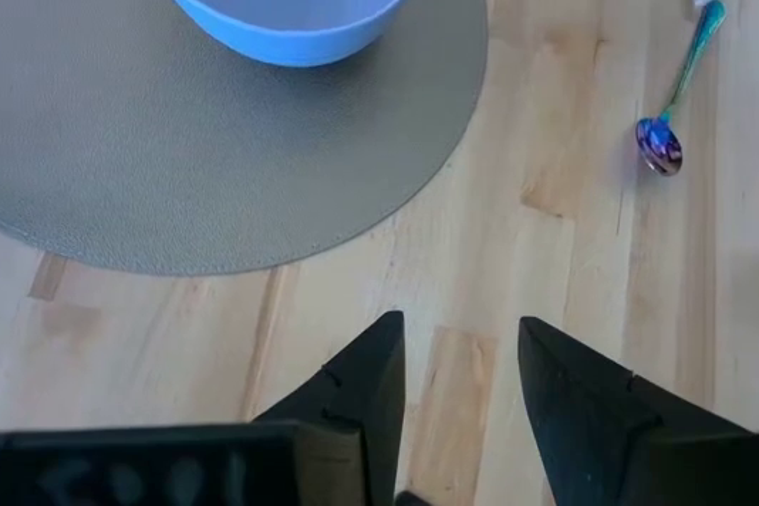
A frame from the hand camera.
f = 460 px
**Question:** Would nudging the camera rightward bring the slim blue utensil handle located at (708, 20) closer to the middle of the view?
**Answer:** yes

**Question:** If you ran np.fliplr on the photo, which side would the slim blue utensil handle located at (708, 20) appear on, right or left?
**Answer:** left

